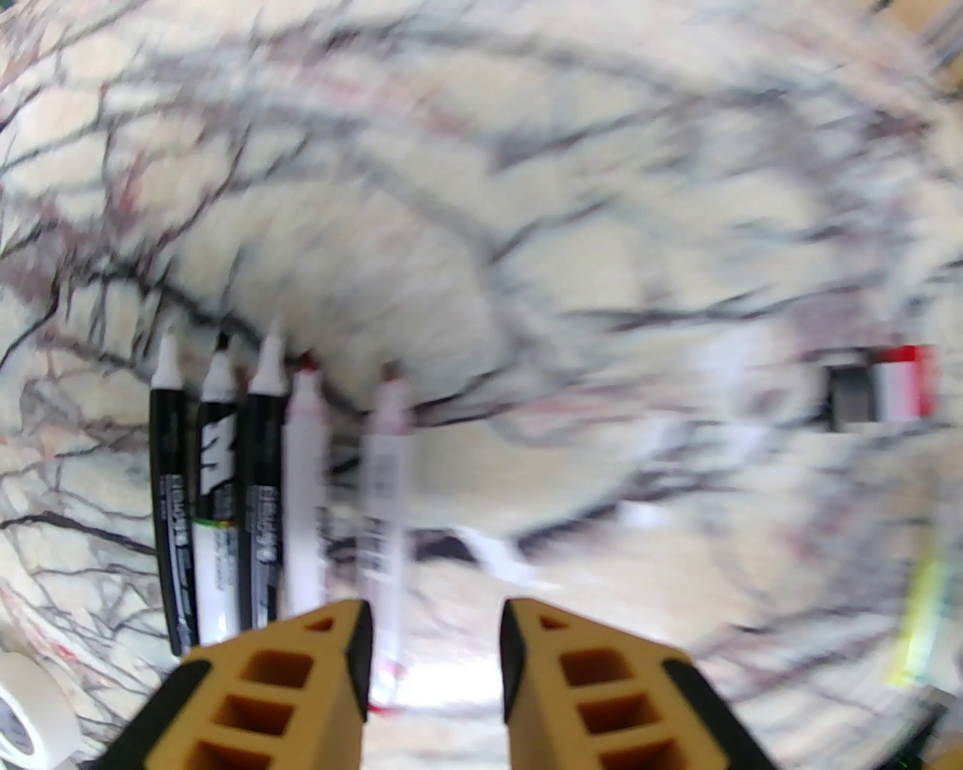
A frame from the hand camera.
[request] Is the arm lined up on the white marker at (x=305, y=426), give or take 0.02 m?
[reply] Nope.
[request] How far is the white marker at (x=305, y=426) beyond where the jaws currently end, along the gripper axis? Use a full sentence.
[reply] Counting only the direction the gripper points, the white marker at (x=305, y=426) is ahead of the jaw tips by 76 mm.
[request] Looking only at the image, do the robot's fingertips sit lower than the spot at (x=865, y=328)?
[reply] Yep.
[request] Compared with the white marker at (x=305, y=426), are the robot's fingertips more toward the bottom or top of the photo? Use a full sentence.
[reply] The robot's fingertips are closer to the bottom edge than the white marker at (x=305, y=426).
